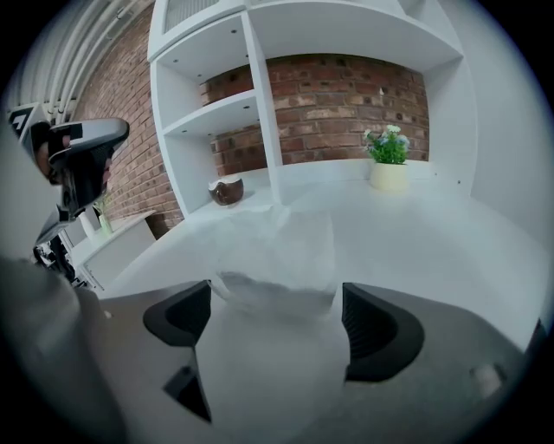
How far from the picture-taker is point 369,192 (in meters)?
0.32

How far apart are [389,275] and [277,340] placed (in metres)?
0.13

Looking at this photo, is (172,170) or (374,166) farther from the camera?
(374,166)

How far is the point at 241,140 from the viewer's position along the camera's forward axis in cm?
50.1

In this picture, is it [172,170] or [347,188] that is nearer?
[172,170]

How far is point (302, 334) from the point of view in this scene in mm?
89

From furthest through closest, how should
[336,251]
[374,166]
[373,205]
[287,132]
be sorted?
1. [287,132]
2. [374,166]
3. [373,205]
4. [336,251]

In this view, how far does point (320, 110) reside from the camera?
1.362ft

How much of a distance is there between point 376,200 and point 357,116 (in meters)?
0.41

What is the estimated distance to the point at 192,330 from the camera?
0.05 m

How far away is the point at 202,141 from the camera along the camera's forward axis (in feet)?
1.28

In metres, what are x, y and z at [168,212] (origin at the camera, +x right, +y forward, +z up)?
(-0.705, 0.717, 0.045)

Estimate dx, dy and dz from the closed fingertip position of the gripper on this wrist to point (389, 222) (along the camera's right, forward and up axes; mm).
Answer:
(207, 82, 48)

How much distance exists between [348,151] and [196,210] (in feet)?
2.03

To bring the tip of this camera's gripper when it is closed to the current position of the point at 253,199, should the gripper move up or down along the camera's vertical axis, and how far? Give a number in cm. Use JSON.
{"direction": "up", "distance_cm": 10.8}

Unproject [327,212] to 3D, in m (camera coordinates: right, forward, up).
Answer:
(0.108, 0.260, 0.016)

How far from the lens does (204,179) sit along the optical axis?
412 millimetres

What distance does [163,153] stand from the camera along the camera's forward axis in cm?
25.8

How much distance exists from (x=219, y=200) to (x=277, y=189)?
0.16 metres

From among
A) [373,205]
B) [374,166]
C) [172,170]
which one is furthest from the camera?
[374,166]

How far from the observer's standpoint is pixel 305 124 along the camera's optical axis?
45.0cm

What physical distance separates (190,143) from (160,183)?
521mm

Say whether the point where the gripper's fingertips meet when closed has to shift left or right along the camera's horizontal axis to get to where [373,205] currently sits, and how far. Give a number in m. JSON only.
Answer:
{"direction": "right", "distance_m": 0.226}

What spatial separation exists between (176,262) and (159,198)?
779 mm

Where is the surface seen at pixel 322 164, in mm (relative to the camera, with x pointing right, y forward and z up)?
(171, 442, 203)

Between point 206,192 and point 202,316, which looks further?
point 206,192

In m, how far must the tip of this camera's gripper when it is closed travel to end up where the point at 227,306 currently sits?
0.06
